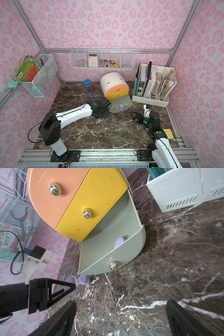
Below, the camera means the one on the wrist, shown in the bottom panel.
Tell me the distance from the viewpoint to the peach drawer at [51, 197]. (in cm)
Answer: ~21.8cm
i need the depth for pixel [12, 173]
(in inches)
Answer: ~22.9in
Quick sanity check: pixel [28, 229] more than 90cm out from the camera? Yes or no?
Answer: No
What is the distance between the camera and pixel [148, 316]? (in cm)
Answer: ~18.6cm
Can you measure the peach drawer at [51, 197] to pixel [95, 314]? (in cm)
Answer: ~32.1cm
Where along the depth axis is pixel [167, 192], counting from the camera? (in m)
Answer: ~0.182m
